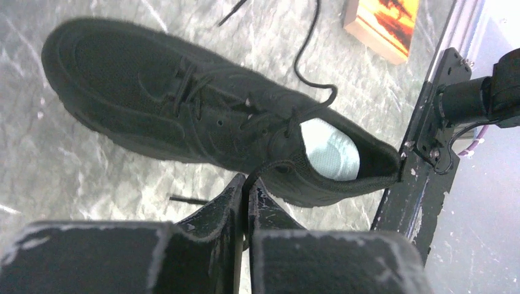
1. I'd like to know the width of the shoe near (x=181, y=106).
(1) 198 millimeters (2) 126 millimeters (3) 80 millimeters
(3)
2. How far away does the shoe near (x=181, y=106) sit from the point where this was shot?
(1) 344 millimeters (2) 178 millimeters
(2)
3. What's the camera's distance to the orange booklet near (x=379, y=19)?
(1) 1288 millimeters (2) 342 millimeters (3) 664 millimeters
(2)
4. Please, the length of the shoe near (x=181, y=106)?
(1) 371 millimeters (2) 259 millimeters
(2)
